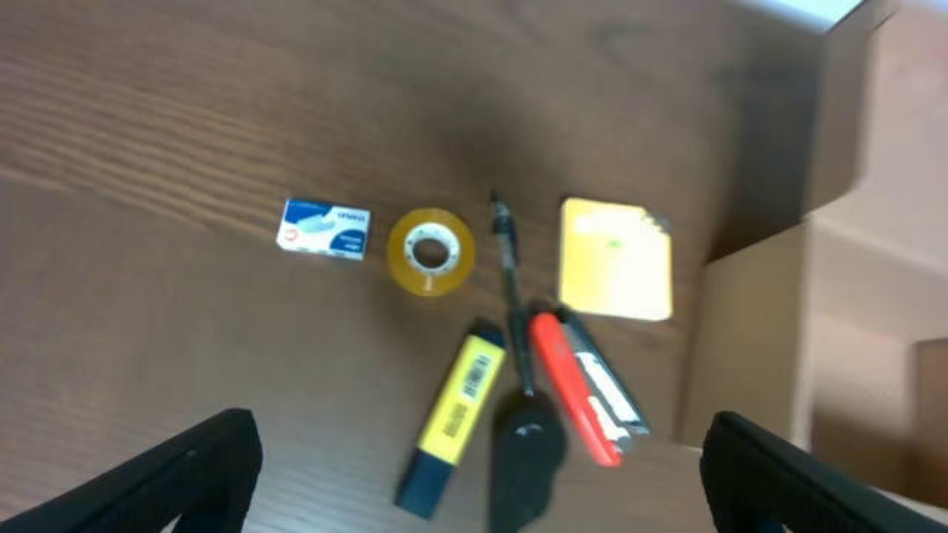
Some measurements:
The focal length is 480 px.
If the gripper is at the image centre, which way, left or right, must it move in the image to reach the white eraser? left
Which of left or right would make the claim 'the white eraser isn't on the gripper's ___' a lie, judging by the camera view? left
